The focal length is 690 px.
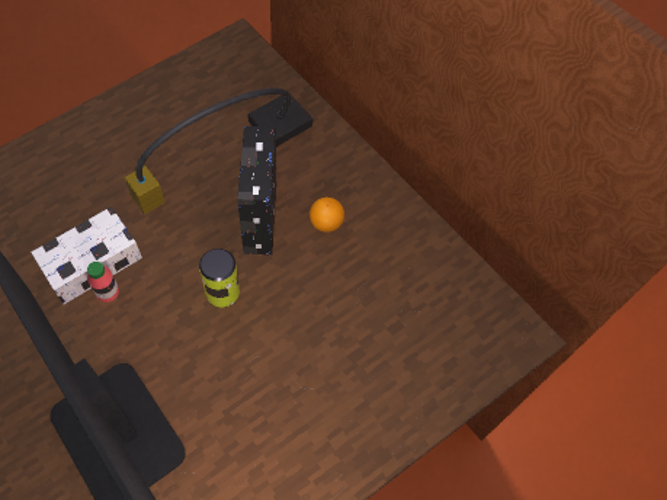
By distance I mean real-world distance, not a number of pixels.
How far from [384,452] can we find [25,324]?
0.66m

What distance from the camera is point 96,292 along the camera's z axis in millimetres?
1265

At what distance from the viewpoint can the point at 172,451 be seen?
45.84 inches

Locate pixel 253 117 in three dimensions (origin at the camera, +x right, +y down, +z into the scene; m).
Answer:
(-0.174, -0.290, 1.497)

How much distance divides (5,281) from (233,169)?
2.321 ft

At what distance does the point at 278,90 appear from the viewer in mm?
1356

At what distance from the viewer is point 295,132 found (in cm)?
150.5

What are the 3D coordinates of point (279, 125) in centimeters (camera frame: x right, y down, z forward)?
(-11.6, -26.8, 148.9)

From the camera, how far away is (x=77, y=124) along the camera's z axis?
59.10 inches

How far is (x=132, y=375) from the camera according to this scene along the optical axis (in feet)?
4.01

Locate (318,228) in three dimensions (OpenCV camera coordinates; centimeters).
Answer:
(-3.0, -4.2, 137.5)

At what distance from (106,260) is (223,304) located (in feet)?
0.78

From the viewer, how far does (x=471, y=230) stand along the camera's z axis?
1.55 meters

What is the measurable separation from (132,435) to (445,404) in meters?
0.55

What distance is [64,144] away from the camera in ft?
4.83

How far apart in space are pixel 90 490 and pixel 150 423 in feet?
0.48

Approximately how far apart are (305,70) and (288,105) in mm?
350

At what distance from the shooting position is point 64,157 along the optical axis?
1456 mm
